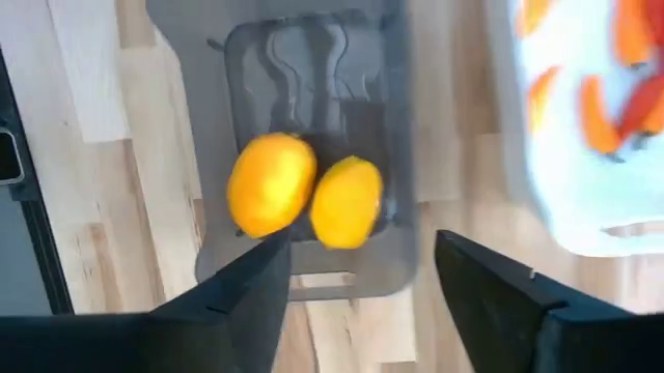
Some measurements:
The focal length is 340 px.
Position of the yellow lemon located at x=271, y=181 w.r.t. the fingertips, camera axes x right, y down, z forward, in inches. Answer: -2.1, -0.9, 4.3
